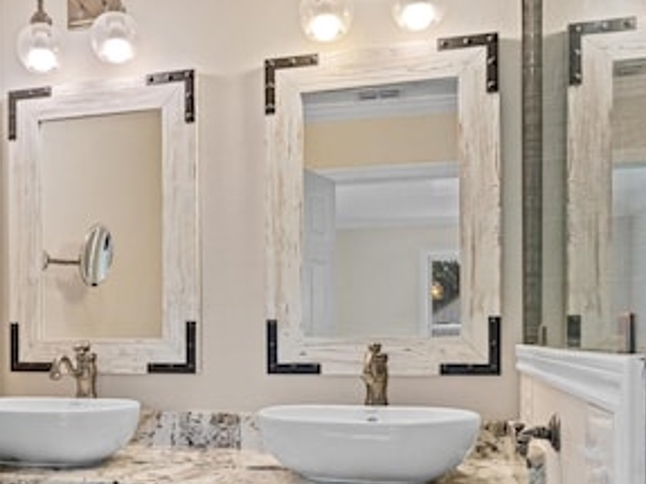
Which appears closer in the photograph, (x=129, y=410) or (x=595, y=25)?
(x=595, y=25)

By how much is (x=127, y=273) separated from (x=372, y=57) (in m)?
0.96

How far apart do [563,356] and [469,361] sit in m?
0.83

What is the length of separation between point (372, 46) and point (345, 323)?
79 cm

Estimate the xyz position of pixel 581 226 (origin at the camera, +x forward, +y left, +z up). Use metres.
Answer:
(1.30, -0.42, 0.02)

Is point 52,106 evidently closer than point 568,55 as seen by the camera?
No

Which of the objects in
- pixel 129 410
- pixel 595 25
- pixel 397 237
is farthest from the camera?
pixel 397 237

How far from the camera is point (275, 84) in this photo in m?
2.25

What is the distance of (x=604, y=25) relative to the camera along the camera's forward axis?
3.92 feet

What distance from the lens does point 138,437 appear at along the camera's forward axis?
7.13 feet

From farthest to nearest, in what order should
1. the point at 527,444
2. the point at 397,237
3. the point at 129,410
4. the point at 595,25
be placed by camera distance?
1. the point at 397,237
2. the point at 129,410
3. the point at 527,444
4. the point at 595,25

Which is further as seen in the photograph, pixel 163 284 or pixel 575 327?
pixel 163 284

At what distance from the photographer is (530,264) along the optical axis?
1.96 metres

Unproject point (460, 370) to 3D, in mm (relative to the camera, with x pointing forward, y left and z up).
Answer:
(2077, -370, -355)

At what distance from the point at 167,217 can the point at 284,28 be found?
2.13 feet

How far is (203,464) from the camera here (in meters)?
1.85

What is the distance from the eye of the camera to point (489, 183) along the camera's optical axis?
83.7 inches

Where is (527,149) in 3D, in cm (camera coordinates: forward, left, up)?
(203, -51, 23)

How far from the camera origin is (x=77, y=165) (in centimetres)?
237

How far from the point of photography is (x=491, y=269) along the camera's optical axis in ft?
6.89

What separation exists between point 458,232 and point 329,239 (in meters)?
0.35

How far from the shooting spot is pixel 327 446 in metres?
1.56

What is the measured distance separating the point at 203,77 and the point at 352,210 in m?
0.61
